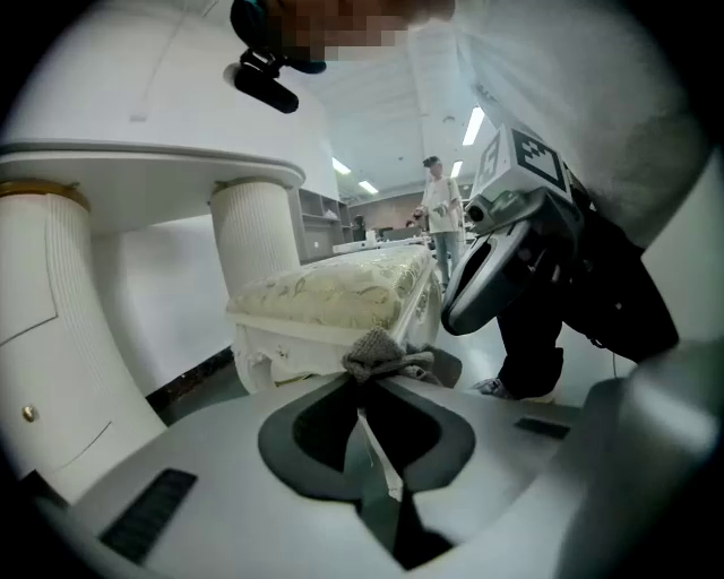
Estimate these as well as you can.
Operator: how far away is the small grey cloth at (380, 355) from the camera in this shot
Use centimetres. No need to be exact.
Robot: 10 cm or so.
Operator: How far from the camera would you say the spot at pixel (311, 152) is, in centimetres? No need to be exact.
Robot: I'd say 138 cm.
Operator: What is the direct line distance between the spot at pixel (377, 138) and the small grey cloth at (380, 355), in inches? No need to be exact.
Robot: The distance is about 144 in.
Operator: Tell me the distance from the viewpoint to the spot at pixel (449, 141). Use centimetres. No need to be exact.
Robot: 252 cm.
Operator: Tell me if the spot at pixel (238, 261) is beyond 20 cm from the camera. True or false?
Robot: True
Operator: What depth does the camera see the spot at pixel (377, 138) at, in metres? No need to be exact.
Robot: Roughly 2.48 m from the viewpoint.
